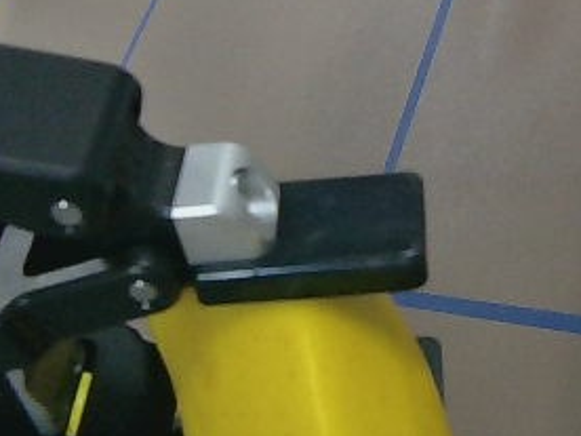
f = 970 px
Tell me which of the point at (441, 308) and the point at (346, 426) is more distant from the lens.
Answer:
point at (441, 308)
What is the depth value of the point at (447, 108) in centimetres? Number only.
Answer:
63.9
Who's closer to the camera, the point at (102, 411) or the point at (179, 38)?
Answer:
point at (102, 411)
Estimate depth: the point at (331, 72). (in centimetres) Number only.
Answer:
74.2
What depth would a depth sensor at the camera report for the point at (539, 135) in centimetres? Number only.
Answer:
57.6
